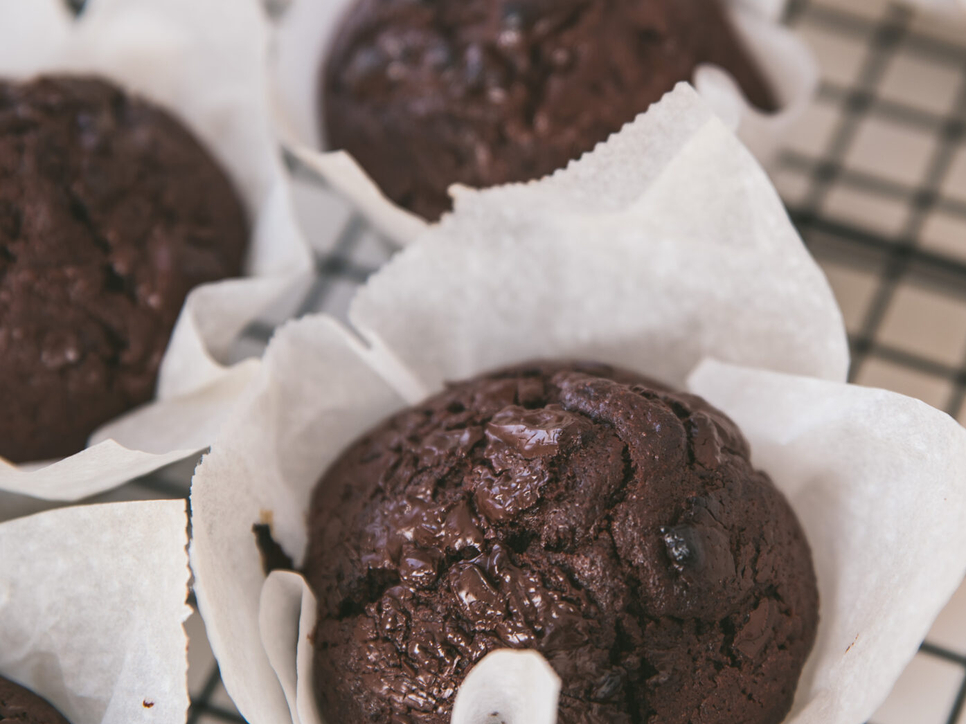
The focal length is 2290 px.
> what's the real distance the muffin in paper cup at x=667, y=319 to the chocolate muffin at x=557, y=574
(Unit: inches)
A straight line from the muffin in paper cup at x=667, y=319 to the chocolate muffin at x=557, y=574 would be 2.0 in long.
